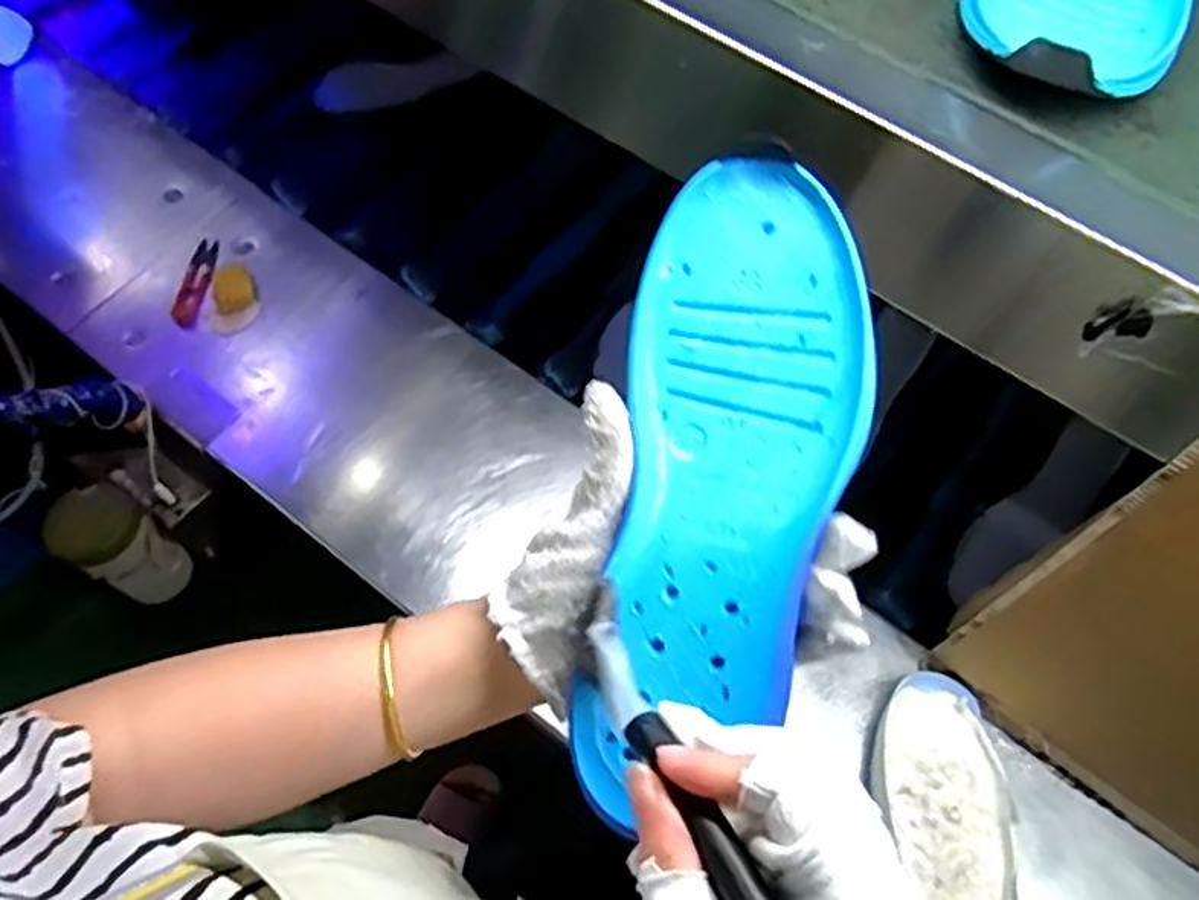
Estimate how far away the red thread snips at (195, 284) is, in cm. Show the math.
Opposite edges: (211, 240), (179, 327)
Actual size: about 9.0 cm
Apparent size = sqrt((211 - 179)^2 + (327 - 240)^2) = 93 px
Focal length: about 850 px
Depth = focal length * actual size / apparent size = 850 * 9.0 / 93 = 82.3 cm
